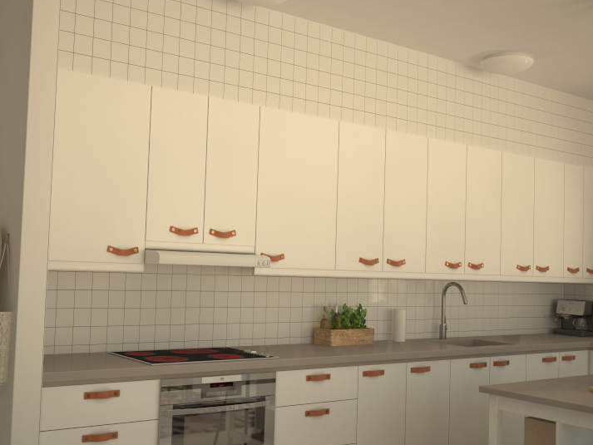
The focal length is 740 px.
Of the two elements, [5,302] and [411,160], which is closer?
[5,302]

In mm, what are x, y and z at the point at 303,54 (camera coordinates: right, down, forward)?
(43, -1000, 4404)

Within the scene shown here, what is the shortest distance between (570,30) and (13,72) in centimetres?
323

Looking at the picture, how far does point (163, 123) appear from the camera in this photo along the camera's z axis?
379cm

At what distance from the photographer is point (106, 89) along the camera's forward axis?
359cm

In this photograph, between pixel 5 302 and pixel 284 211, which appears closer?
pixel 5 302

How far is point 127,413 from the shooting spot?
3.38 meters

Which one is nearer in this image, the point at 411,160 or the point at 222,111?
the point at 222,111

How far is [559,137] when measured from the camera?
603 centimetres

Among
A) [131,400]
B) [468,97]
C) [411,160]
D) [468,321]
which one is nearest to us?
[131,400]

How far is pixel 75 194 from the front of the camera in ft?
11.4

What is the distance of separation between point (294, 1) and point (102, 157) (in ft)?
4.65

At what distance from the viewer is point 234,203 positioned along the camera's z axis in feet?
13.3

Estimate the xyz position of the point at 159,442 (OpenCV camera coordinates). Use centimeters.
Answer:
(-65, 105, 346)

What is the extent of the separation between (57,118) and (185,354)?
54.6 inches

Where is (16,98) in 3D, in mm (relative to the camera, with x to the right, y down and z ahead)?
(-1243, -550, 3208)

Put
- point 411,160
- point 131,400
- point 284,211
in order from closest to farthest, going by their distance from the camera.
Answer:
point 131,400
point 284,211
point 411,160

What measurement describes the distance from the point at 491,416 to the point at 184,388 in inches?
59.7

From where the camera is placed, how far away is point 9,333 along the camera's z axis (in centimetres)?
305

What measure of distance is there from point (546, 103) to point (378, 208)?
2060 mm

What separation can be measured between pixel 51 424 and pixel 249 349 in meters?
1.39

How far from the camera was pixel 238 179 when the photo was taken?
13.4ft

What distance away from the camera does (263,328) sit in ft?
15.0
